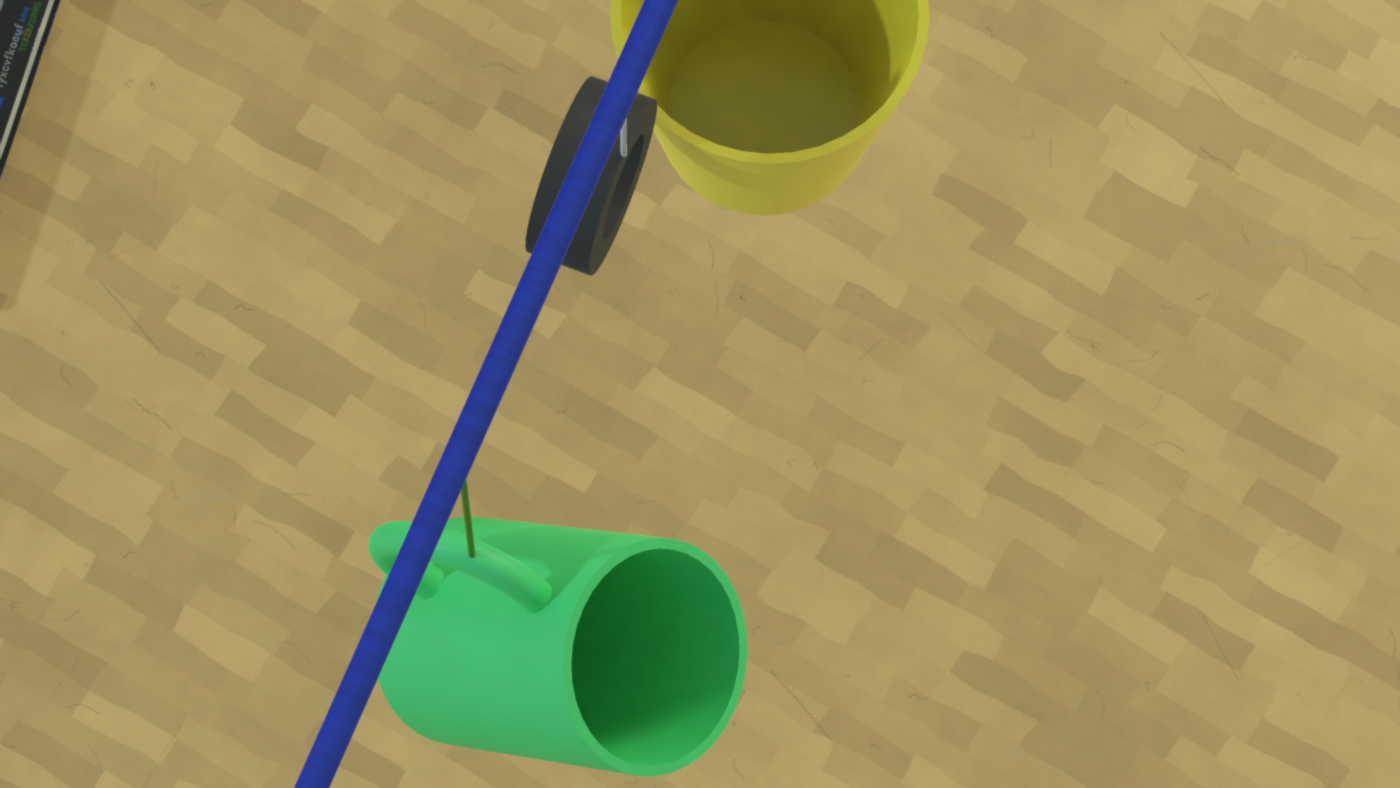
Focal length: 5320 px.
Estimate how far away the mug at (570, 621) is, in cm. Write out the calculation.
True size ≈ 6.6 cm
Edge pixels: (547, 760), (586, 529)
Size in pixels = √((586 − 547)² + (760 − 529)²) = 234 px
Distance from the camera = focal length × true size / size in pixels = 5320 × 6.6 / 234 = 150.1 cm
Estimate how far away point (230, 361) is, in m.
1.87
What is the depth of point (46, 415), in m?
1.86
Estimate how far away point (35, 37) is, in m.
1.88
